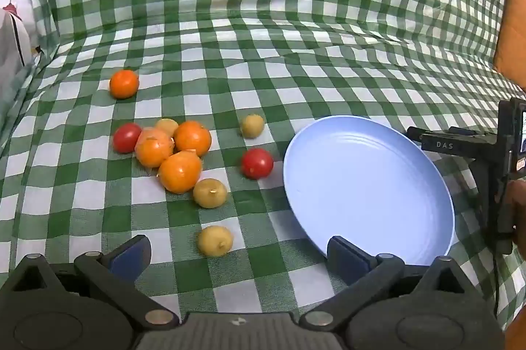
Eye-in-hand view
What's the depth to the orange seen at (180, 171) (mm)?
237

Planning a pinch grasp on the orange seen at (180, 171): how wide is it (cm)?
4.1

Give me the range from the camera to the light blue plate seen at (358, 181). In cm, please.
27.4

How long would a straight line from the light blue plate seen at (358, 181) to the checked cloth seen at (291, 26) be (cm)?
35.6

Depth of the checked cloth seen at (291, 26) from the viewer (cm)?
47.3

